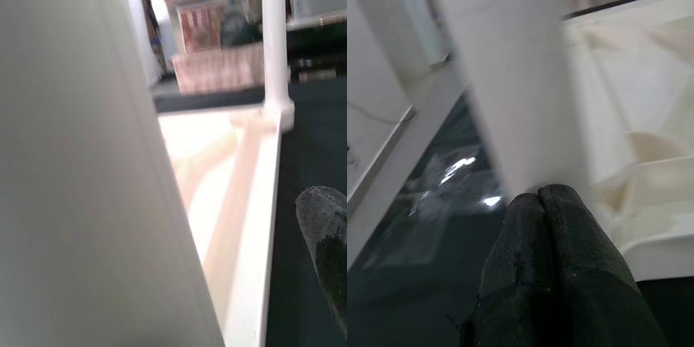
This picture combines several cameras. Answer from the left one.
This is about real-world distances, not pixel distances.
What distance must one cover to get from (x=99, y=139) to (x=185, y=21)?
47.48 inches

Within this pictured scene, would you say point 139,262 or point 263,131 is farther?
point 263,131

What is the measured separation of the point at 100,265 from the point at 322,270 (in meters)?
0.06

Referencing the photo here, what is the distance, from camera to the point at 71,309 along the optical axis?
6.5cm

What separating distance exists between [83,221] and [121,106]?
2.6 cm

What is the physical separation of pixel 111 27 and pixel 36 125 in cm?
2.6

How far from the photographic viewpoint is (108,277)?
0.07 metres

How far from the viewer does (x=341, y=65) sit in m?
0.88

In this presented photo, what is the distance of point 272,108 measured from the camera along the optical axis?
1.530 ft

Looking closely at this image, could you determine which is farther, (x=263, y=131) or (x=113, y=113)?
(x=263, y=131)

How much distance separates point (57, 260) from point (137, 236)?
0.72 inches

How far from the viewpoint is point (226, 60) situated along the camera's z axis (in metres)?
1.11

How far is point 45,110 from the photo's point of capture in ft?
0.18

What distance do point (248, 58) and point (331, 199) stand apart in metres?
1.11

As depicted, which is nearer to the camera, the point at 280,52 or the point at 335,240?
the point at 335,240

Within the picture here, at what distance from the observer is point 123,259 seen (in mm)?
68

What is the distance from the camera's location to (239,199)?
33.6 centimetres

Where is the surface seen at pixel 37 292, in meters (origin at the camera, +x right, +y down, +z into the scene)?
(-0.029, 0.025, 0.062)

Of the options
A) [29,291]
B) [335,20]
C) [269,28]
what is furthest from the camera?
[335,20]

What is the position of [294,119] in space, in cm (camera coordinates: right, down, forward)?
(22.2, -9.9, 53.1)

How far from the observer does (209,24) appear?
3.596 ft

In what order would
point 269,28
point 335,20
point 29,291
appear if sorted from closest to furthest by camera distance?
point 29,291, point 269,28, point 335,20

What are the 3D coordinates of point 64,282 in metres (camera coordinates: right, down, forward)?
(-0.023, 0.024, 0.063)
